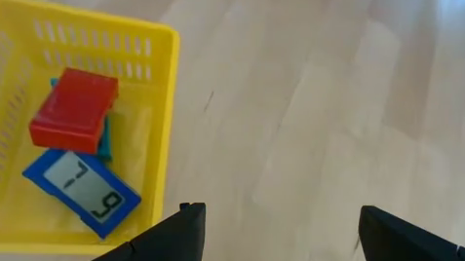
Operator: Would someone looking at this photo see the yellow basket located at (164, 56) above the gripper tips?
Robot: yes
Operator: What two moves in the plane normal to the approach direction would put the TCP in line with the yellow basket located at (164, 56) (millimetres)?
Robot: 74 to the left; 50 up
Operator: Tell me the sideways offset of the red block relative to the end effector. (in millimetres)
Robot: 117 to the left
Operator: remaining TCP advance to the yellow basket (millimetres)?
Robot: 143
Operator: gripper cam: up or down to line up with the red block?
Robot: up
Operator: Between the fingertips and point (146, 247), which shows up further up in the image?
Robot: the fingertips
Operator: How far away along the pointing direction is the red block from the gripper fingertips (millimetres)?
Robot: 92
